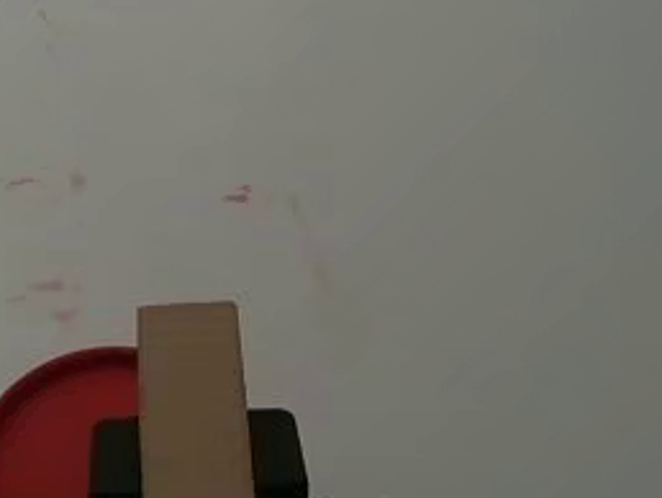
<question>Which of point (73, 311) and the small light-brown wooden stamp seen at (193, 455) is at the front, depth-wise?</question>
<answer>The small light-brown wooden stamp seen at (193, 455).</answer>
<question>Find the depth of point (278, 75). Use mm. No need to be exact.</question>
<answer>302 millimeters.</answer>
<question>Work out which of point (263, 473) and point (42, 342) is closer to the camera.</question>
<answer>Point (263, 473).</answer>
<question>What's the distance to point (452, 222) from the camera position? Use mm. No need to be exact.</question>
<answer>284 millimeters.</answer>
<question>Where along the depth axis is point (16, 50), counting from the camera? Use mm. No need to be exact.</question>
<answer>284 millimeters.</answer>
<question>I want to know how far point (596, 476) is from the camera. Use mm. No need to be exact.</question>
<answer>248 millimeters.</answer>
